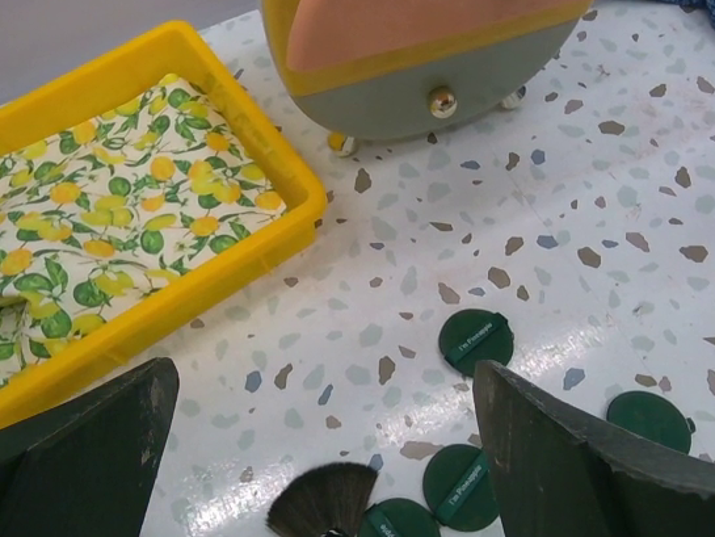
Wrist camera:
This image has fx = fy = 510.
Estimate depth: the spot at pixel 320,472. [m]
0.326 m.
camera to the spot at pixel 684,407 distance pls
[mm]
336 mm.
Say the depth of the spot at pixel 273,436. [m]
0.347 m.
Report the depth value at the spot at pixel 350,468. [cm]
33.0 cm.
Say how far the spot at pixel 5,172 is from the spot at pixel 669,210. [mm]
548 mm.
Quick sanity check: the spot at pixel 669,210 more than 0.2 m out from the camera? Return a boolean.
True
